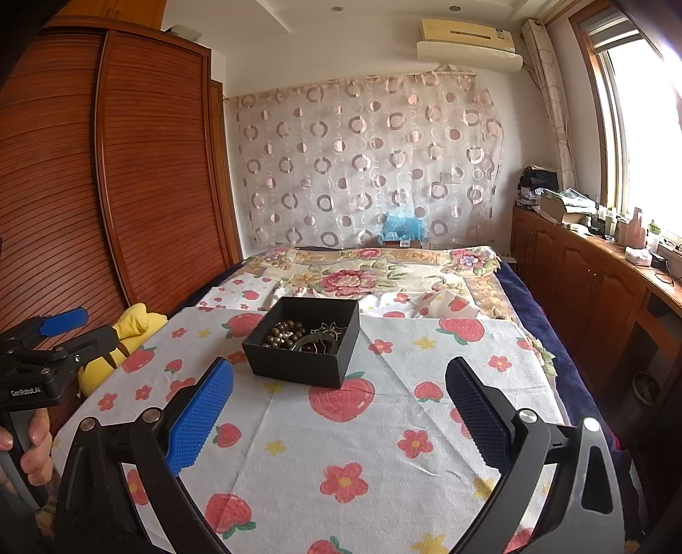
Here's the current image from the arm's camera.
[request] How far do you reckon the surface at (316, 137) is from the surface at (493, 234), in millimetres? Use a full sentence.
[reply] The surface at (316, 137) and the surface at (493, 234) sit about 1686 mm from each other.
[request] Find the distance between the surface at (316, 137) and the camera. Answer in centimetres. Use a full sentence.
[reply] Seen from the camera, the surface at (316, 137) lies at a depth of 189.5 cm.
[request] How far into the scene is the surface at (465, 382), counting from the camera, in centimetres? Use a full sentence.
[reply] The estimated depth of the surface at (465, 382) from the camera is 8.7 cm.
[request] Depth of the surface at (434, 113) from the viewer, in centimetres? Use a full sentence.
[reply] Seen from the camera, the surface at (434, 113) lies at a depth of 162.8 cm.
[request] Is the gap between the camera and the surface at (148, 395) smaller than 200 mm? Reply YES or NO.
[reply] NO
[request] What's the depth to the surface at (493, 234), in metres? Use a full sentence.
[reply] The depth of the surface at (493, 234) is 1.925 m.
